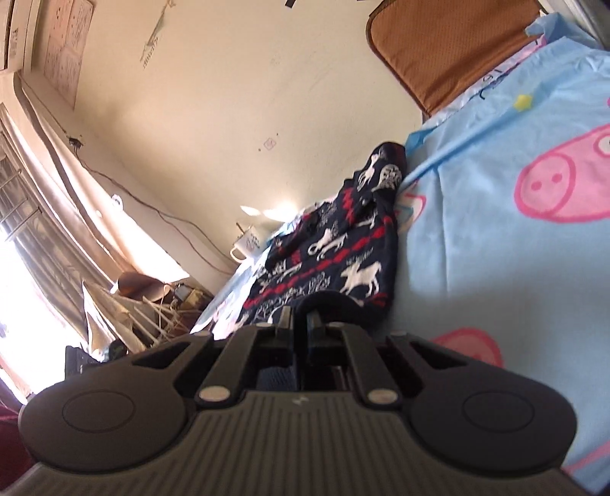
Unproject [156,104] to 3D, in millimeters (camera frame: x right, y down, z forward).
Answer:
(-418, -406, 652)

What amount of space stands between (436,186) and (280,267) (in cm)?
28.8

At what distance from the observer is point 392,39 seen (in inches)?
14.42

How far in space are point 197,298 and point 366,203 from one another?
0.79 m

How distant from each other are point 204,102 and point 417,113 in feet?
1.62

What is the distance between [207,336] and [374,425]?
5.8 centimetres

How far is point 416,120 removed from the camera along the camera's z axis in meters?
0.46

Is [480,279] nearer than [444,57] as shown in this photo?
Yes

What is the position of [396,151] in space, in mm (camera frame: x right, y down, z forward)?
(141, -144, 392)

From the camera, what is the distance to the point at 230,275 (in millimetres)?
1014

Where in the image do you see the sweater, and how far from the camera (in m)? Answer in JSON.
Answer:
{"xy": [343, 267], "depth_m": 0.301}

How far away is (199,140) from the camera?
2.253 ft

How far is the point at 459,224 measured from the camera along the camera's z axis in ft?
0.67

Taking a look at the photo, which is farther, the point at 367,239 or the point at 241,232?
the point at 241,232

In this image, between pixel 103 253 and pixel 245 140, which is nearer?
pixel 245 140

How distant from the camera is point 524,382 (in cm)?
5.0

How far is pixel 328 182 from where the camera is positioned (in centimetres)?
63.5

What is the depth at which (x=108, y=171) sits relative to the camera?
2.706ft
